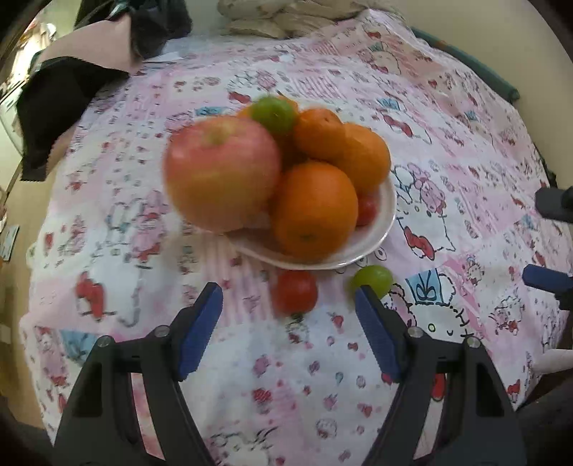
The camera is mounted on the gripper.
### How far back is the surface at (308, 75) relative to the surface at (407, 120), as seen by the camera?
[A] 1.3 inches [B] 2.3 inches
B

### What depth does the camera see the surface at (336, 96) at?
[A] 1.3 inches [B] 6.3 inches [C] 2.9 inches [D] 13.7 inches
D

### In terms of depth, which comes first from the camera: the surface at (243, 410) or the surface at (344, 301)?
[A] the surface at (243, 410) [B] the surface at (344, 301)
A

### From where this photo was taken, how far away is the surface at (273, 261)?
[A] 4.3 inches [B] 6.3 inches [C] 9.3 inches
B

